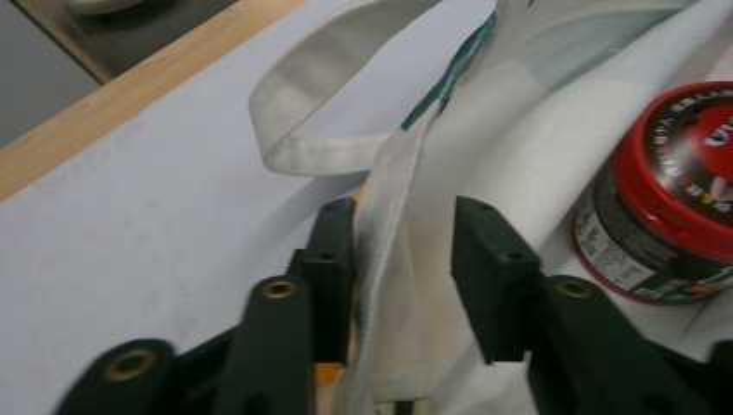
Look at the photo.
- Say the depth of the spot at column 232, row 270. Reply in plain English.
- The distance between the camera and the spot at column 232, row 270 comes out to 0.214 m.
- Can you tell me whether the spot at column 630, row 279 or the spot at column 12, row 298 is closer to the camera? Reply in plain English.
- Out of the spot at column 630, row 279 and the spot at column 12, row 298, closest to the camera is the spot at column 630, row 279.
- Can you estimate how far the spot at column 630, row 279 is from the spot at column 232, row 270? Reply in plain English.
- The distance of the spot at column 232, row 270 from the spot at column 630, row 279 is about 0.196 m.
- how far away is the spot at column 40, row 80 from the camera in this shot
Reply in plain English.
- The distance from the camera to the spot at column 40, row 80 is 1.033 m.
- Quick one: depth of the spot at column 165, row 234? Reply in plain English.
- The image puts the spot at column 165, row 234 at a depth of 0.234 m.
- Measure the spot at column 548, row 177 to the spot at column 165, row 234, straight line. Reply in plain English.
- The direct distance between the spot at column 548, row 177 and the spot at column 165, row 234 works out to 0.218 m.
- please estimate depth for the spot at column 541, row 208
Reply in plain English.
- The spot at column 541, row 208 appears at a camera distance of 0.126 m.
